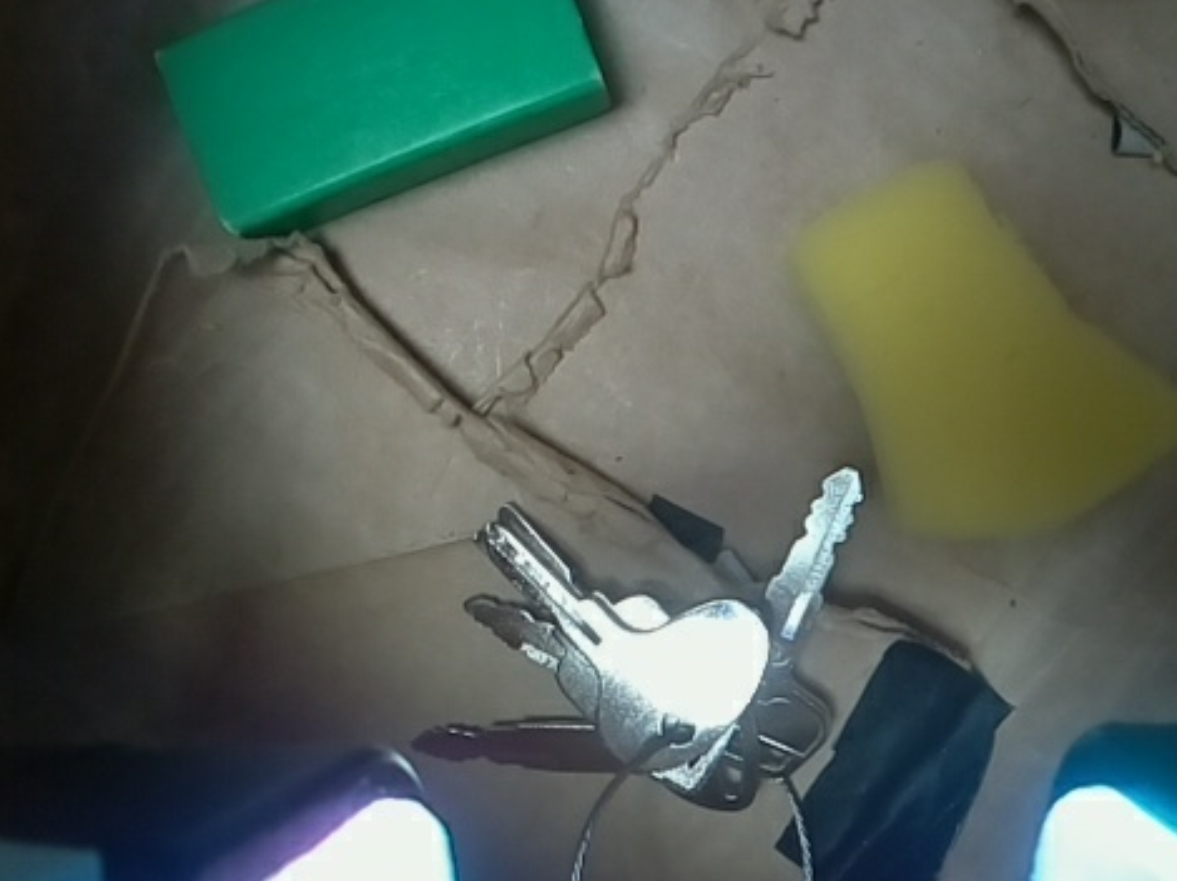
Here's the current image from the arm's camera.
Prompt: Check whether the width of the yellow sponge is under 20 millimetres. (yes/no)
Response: No.

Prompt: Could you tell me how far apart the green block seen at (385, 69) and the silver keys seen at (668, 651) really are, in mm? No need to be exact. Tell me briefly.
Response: That's roughly 97 millimetres.

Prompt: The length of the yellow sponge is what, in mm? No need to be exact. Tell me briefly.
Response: Approximately 55 millimetres.

